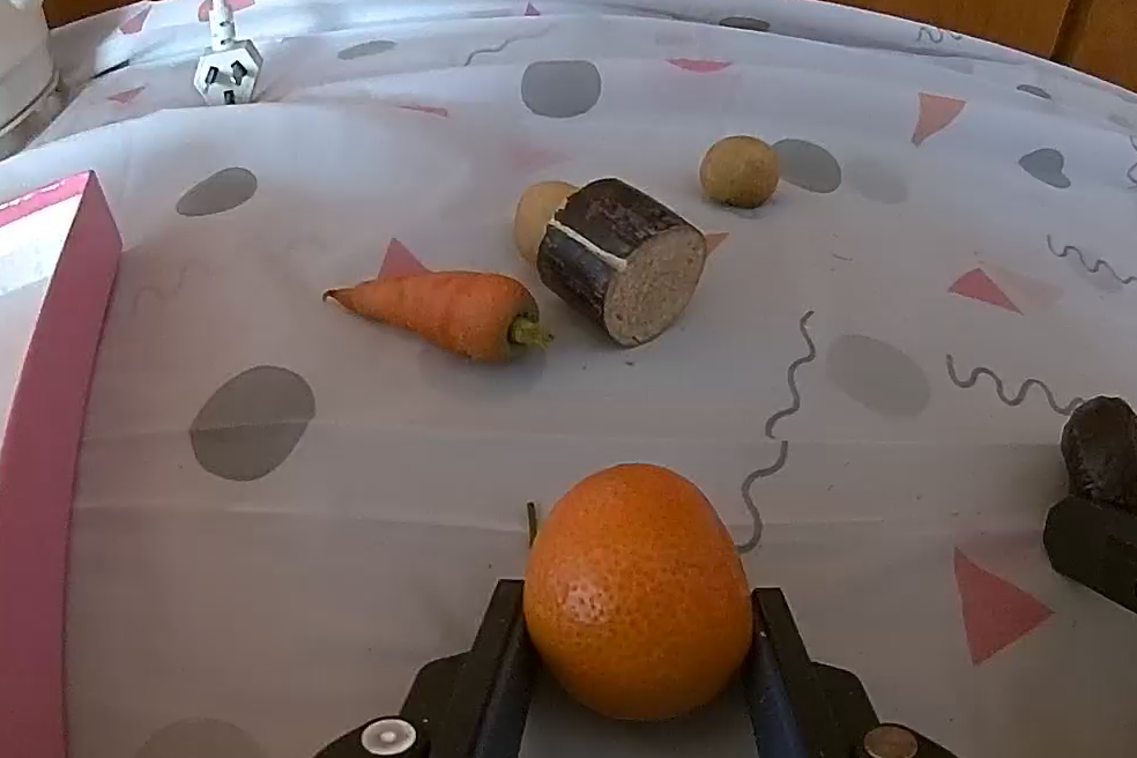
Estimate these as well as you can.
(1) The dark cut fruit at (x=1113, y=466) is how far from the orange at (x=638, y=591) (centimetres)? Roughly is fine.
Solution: 12 cm
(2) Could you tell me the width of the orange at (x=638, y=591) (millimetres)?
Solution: 33 mm
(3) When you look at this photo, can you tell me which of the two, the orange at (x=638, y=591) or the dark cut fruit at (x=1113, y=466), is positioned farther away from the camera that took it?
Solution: The dark cut fruit
